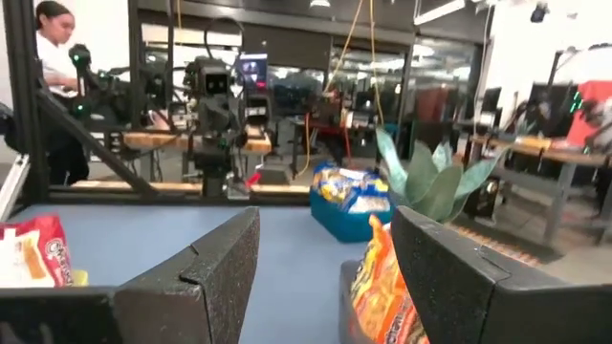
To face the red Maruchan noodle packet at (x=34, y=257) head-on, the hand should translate 25.7 centimeters left and 11.7 centimeters down.
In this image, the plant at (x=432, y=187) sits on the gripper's right.
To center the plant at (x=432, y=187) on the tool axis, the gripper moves 15.9 centimeters right and 11.1 centimeters down.
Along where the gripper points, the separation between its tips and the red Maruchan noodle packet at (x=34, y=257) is 13.8 centimeters.
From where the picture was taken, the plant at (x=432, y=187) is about 41.4 centimeters away.
